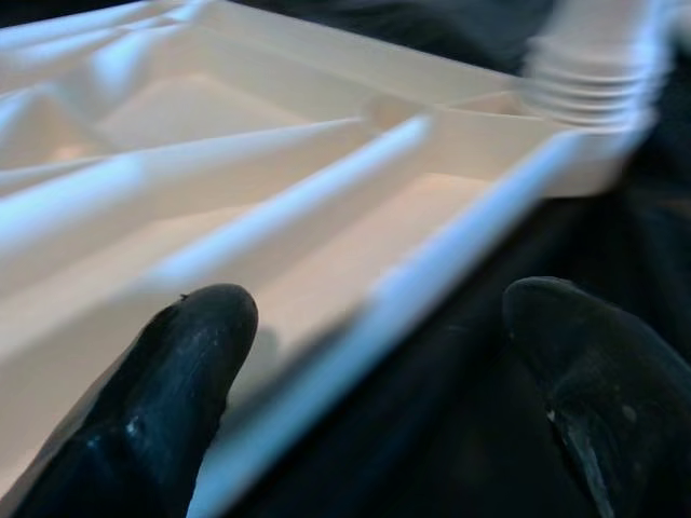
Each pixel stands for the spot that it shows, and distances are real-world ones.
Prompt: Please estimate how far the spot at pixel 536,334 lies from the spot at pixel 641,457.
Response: around 3.1 centimeters

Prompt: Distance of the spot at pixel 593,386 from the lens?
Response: around 7.0 centimeters

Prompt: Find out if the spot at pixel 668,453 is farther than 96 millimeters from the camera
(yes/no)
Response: no

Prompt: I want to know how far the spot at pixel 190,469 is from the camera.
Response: around 7.2 centimeters

